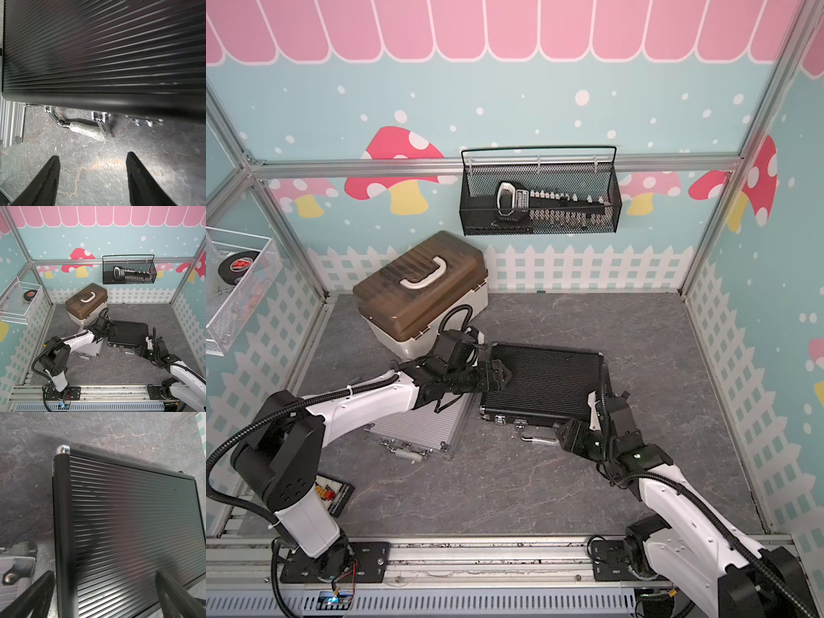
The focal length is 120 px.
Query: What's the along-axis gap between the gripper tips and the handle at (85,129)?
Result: about 6.9 cm
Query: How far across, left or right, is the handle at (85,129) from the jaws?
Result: left: 1.0 cm
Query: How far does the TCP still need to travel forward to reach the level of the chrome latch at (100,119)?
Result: about 6.8 cm
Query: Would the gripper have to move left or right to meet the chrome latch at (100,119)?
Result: right
